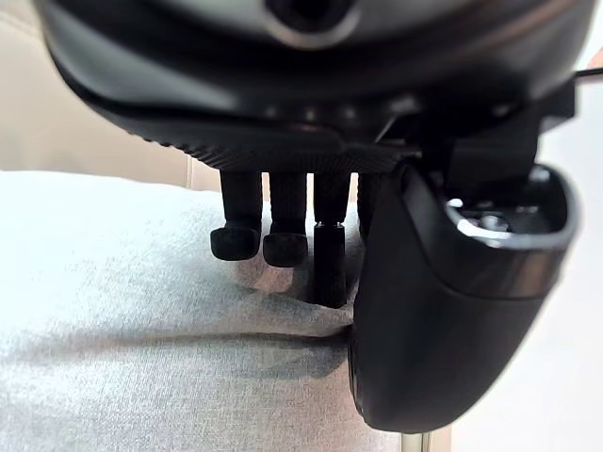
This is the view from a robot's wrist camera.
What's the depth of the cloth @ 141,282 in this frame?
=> 10.0 centimetres.
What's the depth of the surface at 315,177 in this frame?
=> 10.9 centimetres.
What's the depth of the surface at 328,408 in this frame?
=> 10.0 centimetres.
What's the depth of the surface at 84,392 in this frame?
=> 8.8 centimetres.
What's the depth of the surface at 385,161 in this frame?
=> 6.6 centimetres.
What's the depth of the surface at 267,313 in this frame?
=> 9.8 centimetres.
